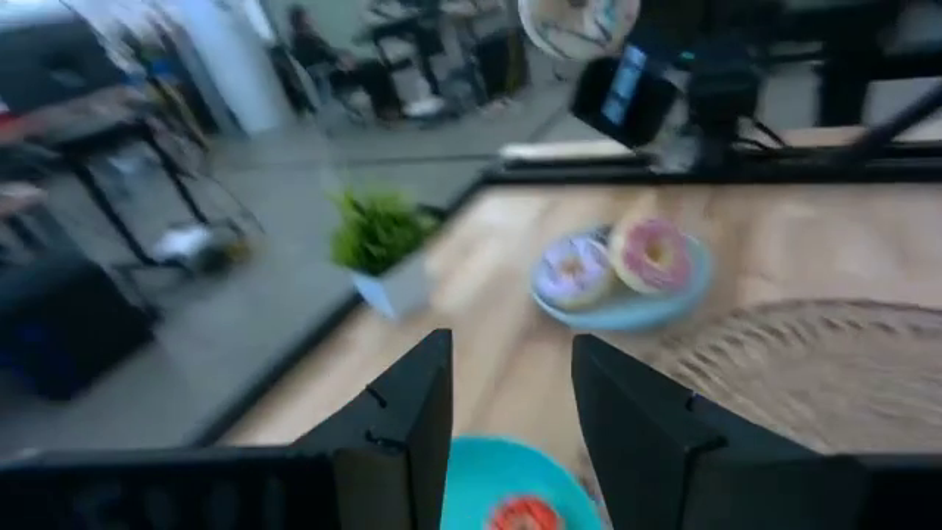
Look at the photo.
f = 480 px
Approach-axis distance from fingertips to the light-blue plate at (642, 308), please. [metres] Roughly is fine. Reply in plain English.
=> To be level with the light-blue plate at (642, 308), the gripper must still advance 0.33 m.
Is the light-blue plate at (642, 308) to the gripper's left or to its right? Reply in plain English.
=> The lateral correction needed for the light-blue plate at (642, 308) is to the right.
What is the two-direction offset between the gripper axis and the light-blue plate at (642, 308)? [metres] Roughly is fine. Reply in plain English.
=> The sideways and vertical offset from the gripper's axis to the light-blue plate at (642, 308) is 0.15 m right and 0.14 m down.
